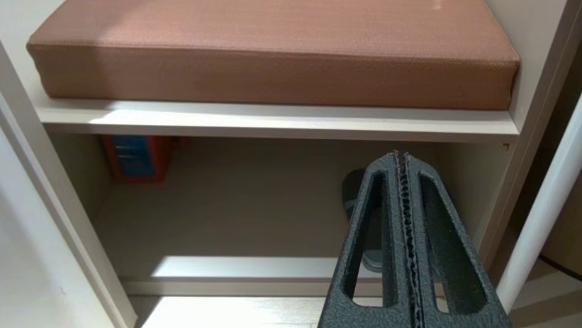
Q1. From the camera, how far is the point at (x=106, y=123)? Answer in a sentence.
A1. Its depth is about 679 millimeters.

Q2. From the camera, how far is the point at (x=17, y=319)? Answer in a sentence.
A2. Its depth is about 824 millimeters.

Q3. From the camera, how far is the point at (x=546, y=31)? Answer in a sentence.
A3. Its depth is about 554 millimeters.

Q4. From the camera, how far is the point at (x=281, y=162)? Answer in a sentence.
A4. Its depth is about 1133 millimeters.

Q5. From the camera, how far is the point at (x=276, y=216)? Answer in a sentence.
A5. Its depth is about 1006 millimeters.

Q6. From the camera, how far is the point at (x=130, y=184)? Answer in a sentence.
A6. Its depth is about 1104 millimeters.

